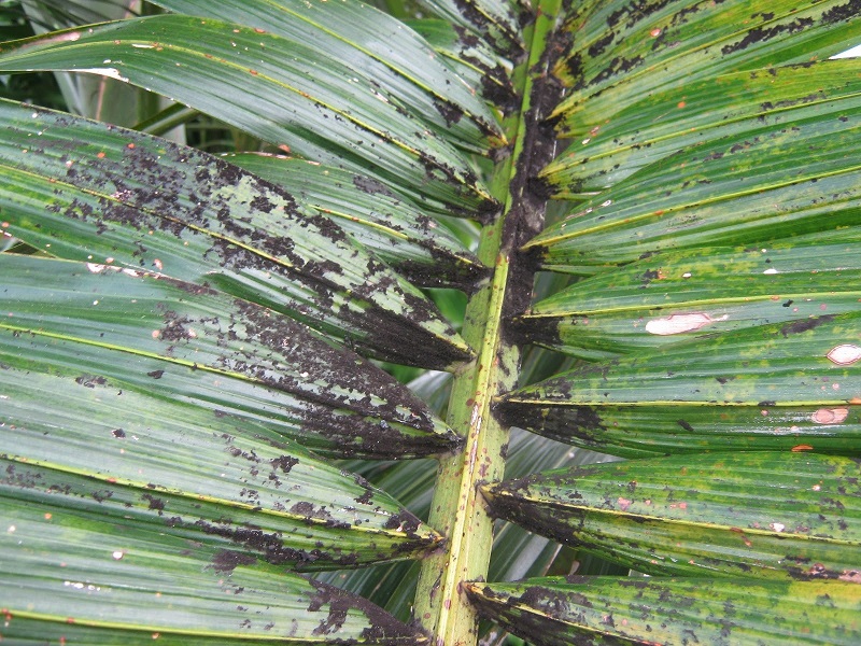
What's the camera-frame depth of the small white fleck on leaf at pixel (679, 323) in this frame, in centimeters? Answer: approx. 45.5 cm
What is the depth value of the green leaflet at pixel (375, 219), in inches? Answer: approx. 19.7 in
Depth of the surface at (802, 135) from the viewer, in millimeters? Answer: approx. 468 mm
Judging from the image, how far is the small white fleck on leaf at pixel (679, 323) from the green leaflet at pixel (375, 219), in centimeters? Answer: approx. 14.8 cm
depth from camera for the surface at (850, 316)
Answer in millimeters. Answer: approx. 418 mm
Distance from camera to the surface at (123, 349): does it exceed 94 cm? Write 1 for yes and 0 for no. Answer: 0
